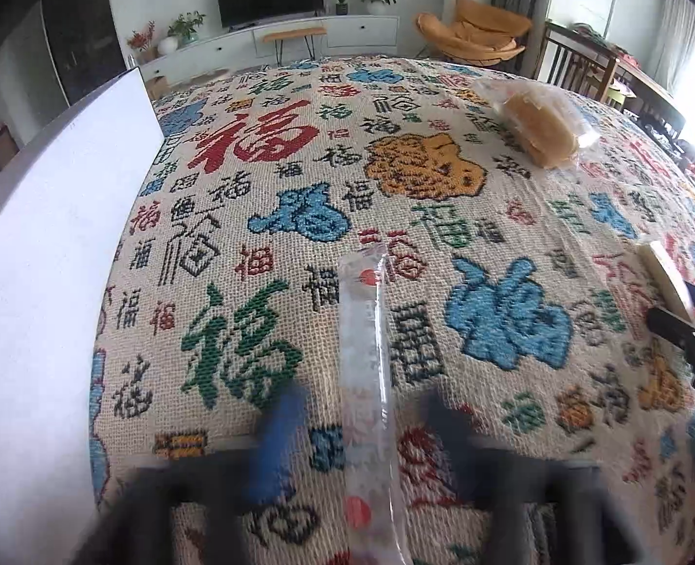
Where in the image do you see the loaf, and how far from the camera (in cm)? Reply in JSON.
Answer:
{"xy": [538, 124], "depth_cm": 18.8}

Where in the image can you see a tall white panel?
[42, 265]

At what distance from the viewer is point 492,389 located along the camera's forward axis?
121mm

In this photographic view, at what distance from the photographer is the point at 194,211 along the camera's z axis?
0.193 m

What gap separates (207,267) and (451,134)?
0.233 meters

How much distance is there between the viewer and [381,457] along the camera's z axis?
4.24 inches

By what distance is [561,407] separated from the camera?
0.112 meters

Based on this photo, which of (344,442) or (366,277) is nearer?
(344,442)

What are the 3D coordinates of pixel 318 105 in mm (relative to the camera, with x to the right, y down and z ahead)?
(-33, -190, 281)

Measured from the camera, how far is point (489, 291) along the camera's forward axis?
150mm

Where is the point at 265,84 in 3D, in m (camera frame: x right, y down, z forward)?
(-0.117, -0.278, 0.344)

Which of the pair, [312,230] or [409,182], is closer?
[312,230]

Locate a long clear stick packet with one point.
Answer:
[366,388]

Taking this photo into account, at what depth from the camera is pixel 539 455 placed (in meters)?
0.101

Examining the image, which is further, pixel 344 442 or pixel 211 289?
pixel 211 289

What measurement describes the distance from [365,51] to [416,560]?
2890mm

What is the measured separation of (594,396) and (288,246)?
19.2 centimetres

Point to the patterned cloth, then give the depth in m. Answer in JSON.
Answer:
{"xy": [455, 227], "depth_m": 0.177}

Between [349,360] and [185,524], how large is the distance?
0.374ft

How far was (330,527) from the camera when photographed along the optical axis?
0.091m

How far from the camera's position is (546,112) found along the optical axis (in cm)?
18.0
